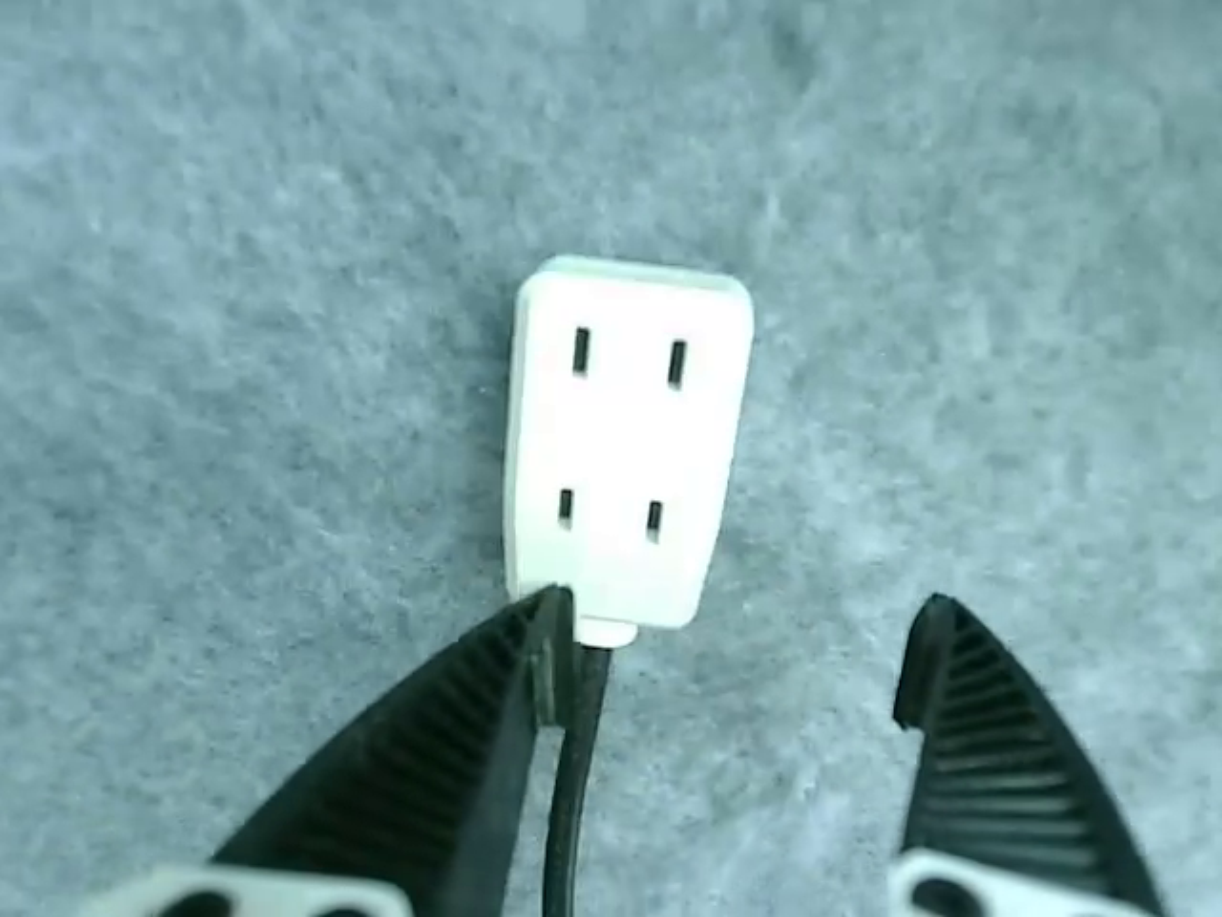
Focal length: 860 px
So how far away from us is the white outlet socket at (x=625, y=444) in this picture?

roughly 11 centimetres

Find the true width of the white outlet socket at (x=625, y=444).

roughly 3 centimetres

